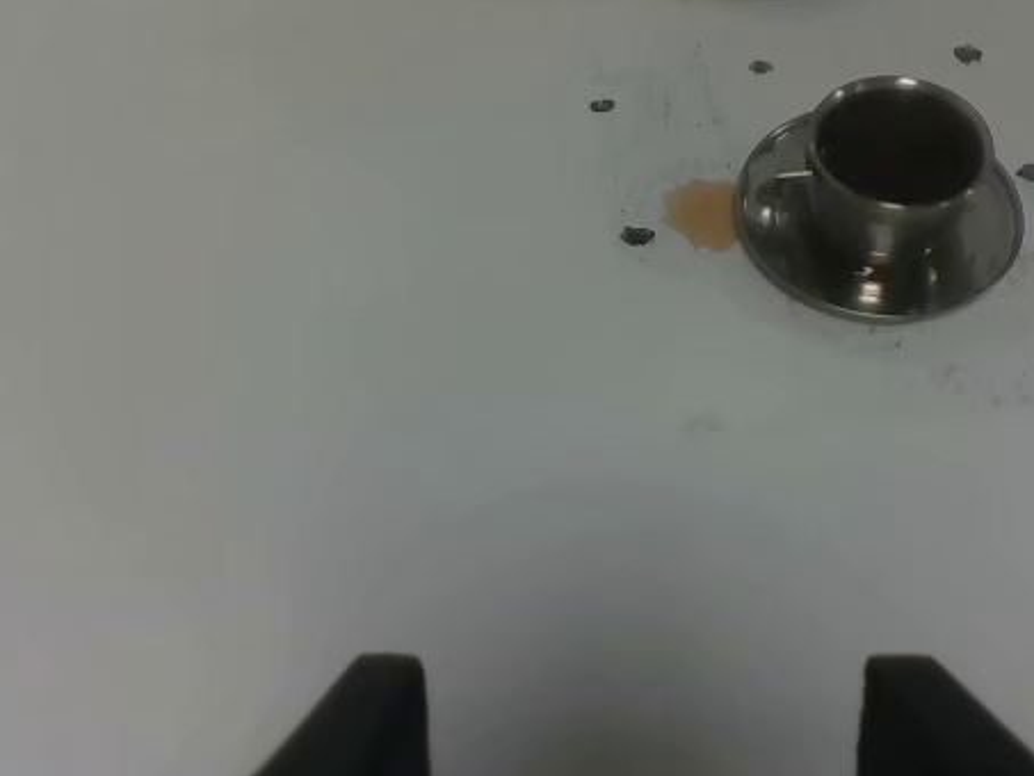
- Give me the width of the orange tea stain at (704, 215), please. Reply in plain English.
- 0.9 inches, roughly.
